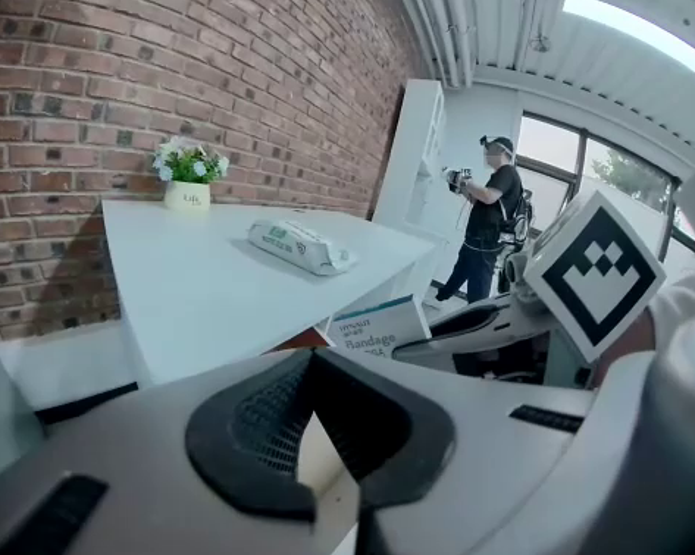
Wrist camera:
Out of the box seen at <379, 323> and pixel <191, 250>, which is closer in? If something is missing from the image, reply 'n/a'.
Answer: The box seen at <379, 323>.
